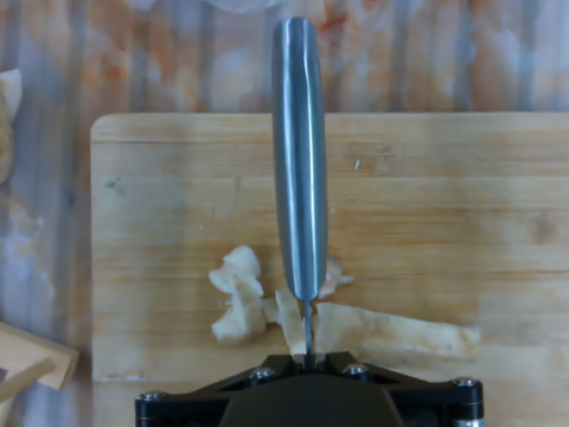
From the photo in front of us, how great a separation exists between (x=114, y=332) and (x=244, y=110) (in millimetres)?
155

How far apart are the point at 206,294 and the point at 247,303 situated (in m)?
0.032

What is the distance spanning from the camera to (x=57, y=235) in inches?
13.48

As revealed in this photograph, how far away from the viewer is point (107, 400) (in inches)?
12.70

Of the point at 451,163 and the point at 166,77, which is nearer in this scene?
the point at 451,163

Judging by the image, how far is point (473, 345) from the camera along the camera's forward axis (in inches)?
12.33

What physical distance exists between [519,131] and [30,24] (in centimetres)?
30.8

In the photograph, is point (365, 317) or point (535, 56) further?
point (535, 56)

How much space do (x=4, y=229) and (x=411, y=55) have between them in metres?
0.276

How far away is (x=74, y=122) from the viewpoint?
0.343 meters

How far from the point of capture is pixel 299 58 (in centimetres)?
15.5

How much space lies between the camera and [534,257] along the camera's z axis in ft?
1.026

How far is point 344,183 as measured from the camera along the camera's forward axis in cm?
31.8

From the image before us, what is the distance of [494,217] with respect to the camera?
31.4 centimetres

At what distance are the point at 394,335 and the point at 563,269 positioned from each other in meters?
0.109

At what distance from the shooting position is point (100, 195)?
0.324 metres

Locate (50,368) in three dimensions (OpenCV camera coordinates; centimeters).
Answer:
(-13.8, 9.1, 32.4)

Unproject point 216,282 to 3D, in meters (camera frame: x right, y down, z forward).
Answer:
(-0.039, 0.040, 0.309)

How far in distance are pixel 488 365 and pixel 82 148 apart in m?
0.281

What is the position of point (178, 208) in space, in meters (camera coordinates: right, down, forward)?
(-0.063, -0.003, 0.322)
